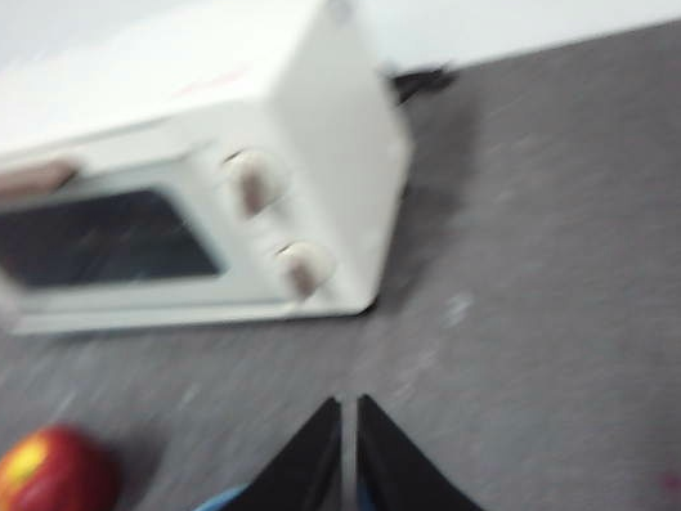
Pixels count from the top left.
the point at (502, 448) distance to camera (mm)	331
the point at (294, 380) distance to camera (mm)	422
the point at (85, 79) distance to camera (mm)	428
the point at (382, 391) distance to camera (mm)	388
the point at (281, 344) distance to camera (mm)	454
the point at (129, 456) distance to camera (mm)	422
